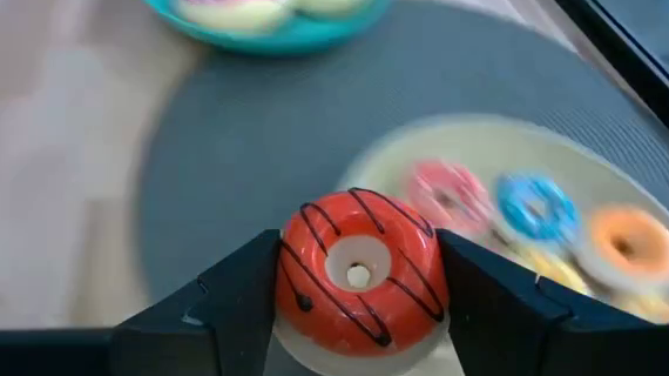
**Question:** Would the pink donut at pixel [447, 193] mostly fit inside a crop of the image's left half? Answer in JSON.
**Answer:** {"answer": "no"}

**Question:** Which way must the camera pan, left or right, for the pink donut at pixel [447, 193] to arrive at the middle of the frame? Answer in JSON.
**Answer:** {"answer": "right"}

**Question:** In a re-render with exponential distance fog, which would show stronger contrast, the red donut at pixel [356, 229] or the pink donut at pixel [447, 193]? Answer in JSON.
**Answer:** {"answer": "the red donut"}

